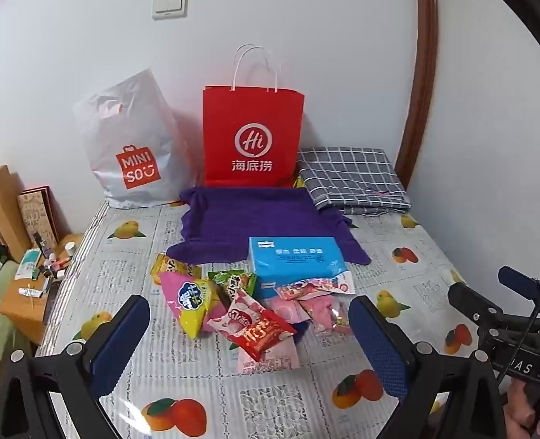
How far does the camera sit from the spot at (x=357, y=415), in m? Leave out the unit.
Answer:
0.219
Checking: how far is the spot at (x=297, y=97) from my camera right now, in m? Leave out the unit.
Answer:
0.488
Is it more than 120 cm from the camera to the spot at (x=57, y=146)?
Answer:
nope
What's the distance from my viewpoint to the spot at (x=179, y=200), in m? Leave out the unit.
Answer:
0.561
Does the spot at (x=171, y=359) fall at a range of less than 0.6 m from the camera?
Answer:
yep
